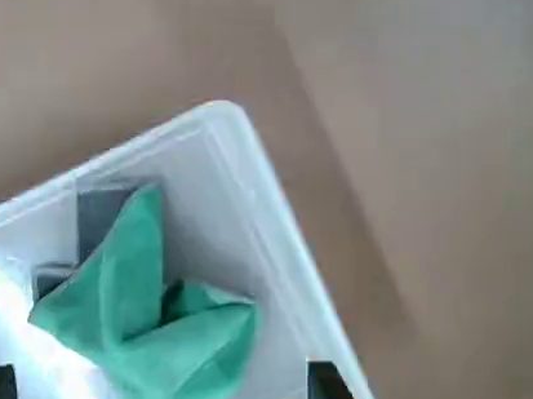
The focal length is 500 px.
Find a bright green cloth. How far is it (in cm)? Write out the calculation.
Location: (173, 347)
Edges: (93, 254), (239, 382)
Size in pixels = sqrt((239 - 93)^2 + (382 - 254)^2) = 194 px
True size ≈ 12.5 cm
Depth = focal length * true size / size in pixels = 500 * 12.5 / 194 = 32.2 cm
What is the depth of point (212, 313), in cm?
30.6
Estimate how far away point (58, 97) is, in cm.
31.6
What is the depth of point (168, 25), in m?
0.314
